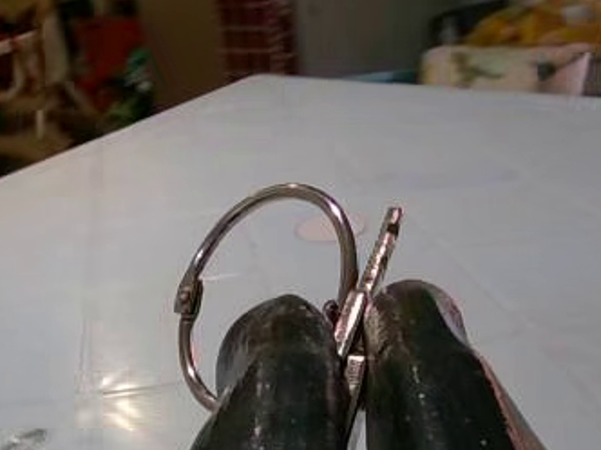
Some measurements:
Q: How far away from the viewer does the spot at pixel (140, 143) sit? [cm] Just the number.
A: 82.9
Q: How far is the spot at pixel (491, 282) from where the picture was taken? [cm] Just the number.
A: 42.8
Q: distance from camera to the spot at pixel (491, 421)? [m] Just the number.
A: 0.069
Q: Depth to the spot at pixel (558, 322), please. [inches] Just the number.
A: 15.0
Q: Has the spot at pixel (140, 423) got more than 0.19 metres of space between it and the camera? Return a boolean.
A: True
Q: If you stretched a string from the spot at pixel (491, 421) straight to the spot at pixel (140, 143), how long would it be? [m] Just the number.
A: 0.793
